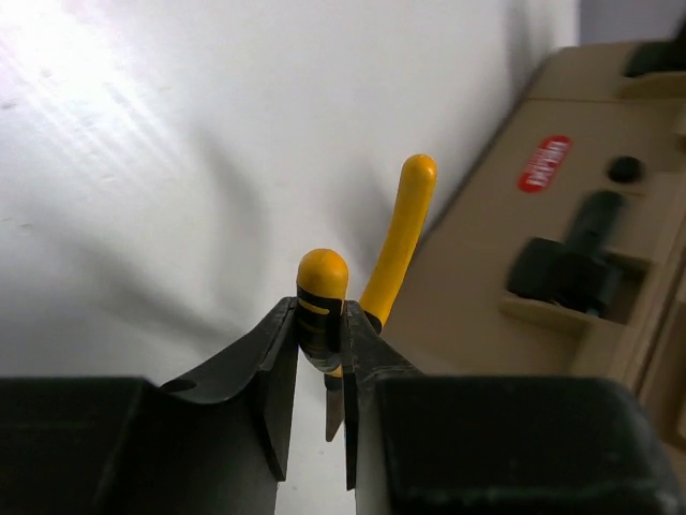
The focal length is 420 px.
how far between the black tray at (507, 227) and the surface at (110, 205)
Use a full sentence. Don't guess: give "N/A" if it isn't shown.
N/A

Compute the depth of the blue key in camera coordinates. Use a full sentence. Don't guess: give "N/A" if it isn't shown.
N/A

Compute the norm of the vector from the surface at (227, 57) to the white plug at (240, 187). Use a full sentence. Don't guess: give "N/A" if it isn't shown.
N/A

